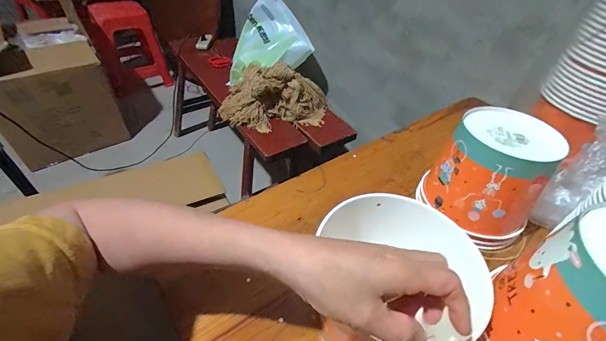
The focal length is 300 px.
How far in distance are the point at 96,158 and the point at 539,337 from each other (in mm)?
1859

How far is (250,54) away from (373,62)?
1.535 ft

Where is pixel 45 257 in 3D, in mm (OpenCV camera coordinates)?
(-192, 65, 222)

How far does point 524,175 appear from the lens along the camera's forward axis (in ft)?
1.22

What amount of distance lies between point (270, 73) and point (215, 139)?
0.89m

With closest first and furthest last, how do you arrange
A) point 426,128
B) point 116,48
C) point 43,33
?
point 426,128 < point 43,33 < point 116,48

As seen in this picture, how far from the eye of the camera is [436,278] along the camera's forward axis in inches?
8.05

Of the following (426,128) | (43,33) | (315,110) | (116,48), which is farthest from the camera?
(116,48)

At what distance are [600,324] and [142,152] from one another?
1861 mm

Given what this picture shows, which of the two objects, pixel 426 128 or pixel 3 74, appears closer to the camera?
pixel 426 128

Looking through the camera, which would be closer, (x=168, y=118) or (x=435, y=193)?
(x=435, y=193)

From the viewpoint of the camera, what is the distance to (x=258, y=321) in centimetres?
36.6

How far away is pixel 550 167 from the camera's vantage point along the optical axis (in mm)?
367

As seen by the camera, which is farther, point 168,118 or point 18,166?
point 168,118

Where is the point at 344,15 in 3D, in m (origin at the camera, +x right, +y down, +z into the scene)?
(0.151, -0.558, 1.076)

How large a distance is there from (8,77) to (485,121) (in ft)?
5.25

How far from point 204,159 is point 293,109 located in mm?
336

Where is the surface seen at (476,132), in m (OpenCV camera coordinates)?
(0.243, -0.053, 0.416)

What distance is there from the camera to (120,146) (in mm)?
1661

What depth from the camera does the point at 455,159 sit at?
1.385 ft

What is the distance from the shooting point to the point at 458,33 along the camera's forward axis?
84.5 centimetres

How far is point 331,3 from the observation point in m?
1.10

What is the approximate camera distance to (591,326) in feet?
0.69
